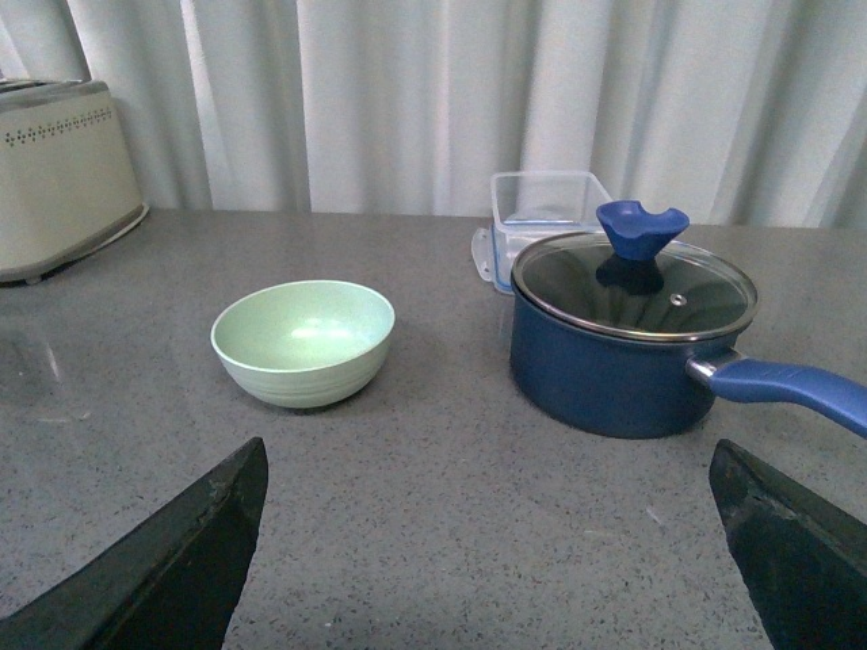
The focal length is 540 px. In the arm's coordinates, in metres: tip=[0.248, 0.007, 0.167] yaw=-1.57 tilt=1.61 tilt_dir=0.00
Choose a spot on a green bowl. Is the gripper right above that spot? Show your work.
Green bowl: at (300, 344)
Where the gripper would land: below the picture
Error right in the picture: about -0.127 m
Error up in the picture: about 0.322 m
Picture right, in the arm's axes = (cos(yaw), sin(yaw)) = (cos(-1.57), sin(-1.57)) = (0.001, -1.000)
Picture up, in the arm's axes = (-sin(yaw), cos(yaw)) = (1.000, 0.001)
Move = error right * picture right + error up * picture up = -0.127 * (0.001, -1.000) + 0.322 * (1.000, 0.001) = (0.322, 0.127) m
Target = tip + move = (0.248, 0.007) + (0.322, 0.127) = (0.570, 0.134) m
Distance to move = sqrt(0.322^2 + 0.127^2) = 0.346 m
Lined up (within 0.02 m)? 0.346 >= 0.02, so no
